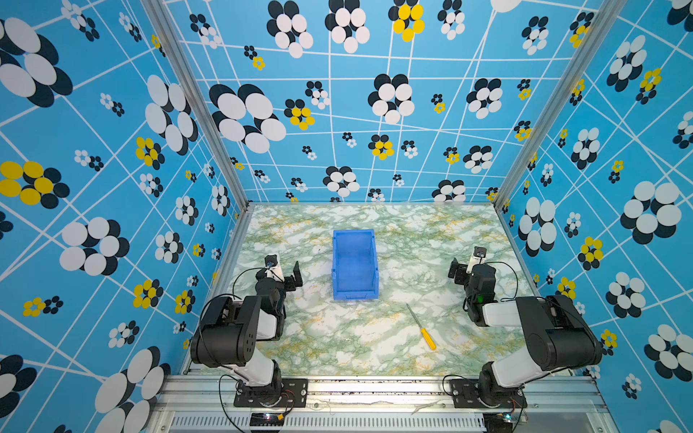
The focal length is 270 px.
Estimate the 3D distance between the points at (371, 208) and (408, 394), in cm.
72.6
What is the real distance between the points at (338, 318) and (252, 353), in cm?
42.7
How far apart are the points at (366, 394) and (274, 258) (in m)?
0.475
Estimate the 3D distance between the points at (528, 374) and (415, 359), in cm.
33.3
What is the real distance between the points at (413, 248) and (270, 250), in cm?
57.6
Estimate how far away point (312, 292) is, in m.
0.954
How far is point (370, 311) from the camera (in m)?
0.907
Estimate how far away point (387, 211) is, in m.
1.202
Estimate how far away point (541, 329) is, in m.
0.471
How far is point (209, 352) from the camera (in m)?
0.448
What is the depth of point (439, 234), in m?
1.115
